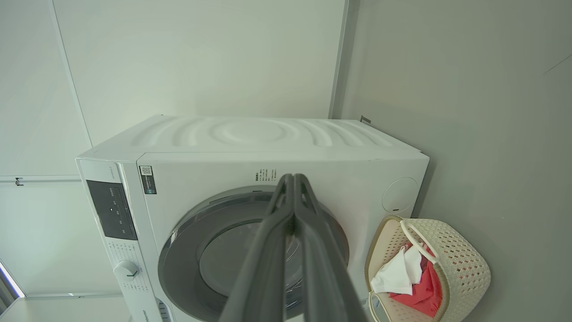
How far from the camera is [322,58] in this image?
0.844 meters

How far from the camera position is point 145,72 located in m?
0.743

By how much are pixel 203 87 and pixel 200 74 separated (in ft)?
0.156

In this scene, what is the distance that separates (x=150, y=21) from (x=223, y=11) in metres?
0.234

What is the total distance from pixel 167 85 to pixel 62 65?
1.089ft

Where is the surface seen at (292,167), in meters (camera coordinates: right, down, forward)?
(0.015, 0.015, 0.404)

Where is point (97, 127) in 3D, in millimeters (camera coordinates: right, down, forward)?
(-676, -117, 776)

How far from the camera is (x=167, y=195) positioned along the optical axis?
0.386 meters

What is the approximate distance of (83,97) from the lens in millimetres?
734

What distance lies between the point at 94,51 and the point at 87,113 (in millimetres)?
216

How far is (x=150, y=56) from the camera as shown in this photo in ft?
2.381

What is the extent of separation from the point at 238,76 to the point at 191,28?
0.207 meters

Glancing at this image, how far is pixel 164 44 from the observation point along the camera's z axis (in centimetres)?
71.9

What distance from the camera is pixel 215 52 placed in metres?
0.758

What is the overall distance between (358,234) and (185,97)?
28.46 inches

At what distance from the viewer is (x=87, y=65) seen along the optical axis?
702mm

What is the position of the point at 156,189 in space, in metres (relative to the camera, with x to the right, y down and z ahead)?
(-0.221, 0.051, 0.377)

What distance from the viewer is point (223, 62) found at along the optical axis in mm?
776
